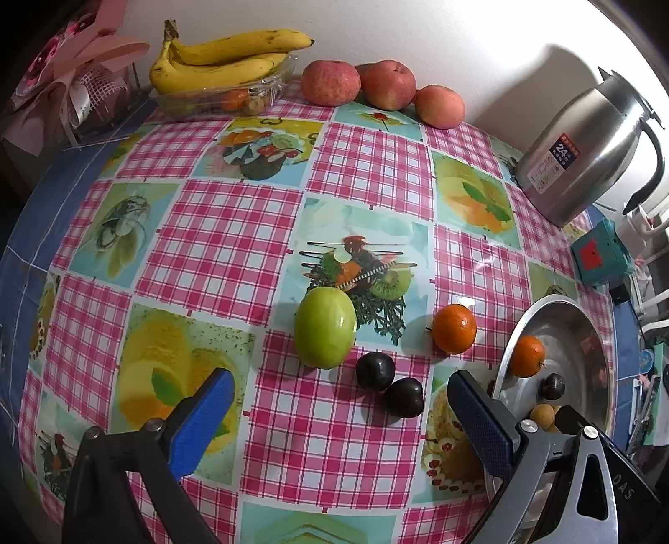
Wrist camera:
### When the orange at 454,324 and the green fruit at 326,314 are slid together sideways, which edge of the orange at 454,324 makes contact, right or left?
Left.

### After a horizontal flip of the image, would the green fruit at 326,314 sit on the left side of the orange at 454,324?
No.

